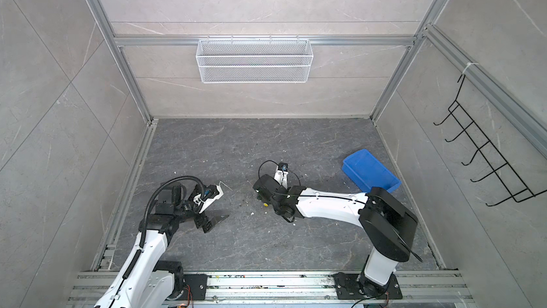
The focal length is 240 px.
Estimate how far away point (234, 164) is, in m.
1.052
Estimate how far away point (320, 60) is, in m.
1.024
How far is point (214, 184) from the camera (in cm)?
99.0
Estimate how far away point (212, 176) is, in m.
1.014
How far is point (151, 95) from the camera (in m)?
1.168
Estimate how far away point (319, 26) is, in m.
0.917
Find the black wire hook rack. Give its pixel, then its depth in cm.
(519, 191), 58.9 cm
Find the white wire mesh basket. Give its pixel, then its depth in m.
(216, 65), 0.959 m
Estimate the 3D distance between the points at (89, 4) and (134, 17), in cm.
14.1
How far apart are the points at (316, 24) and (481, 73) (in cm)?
53.0
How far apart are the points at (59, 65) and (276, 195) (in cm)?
74.1
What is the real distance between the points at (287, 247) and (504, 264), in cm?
59.0
